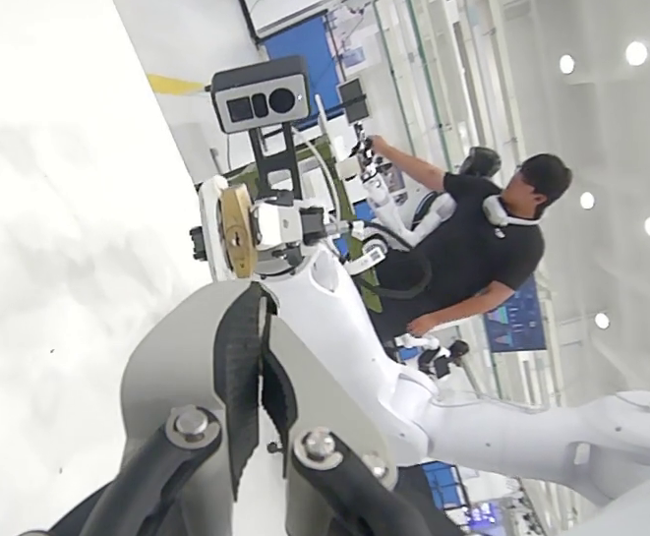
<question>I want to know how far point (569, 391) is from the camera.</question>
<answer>576.7cm</answer>
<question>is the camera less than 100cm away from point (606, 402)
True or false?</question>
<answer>True</answer>
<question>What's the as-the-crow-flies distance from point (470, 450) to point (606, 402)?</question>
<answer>16.2cm</answer>
